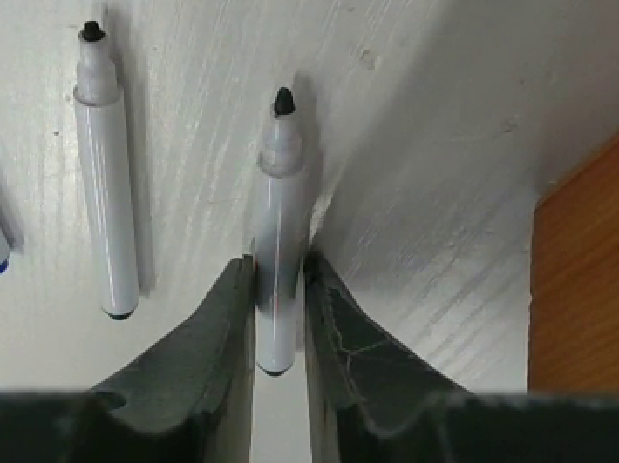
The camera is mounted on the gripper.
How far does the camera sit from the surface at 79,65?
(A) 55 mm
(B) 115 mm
(B)
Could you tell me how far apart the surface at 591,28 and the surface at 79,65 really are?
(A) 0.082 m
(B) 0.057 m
(A)
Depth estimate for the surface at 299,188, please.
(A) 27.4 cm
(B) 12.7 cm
(B)
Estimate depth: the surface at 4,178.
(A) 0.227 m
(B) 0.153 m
(B)
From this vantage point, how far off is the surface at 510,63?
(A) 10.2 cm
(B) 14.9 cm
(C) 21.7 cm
(A)
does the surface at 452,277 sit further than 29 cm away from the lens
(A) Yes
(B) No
(B)
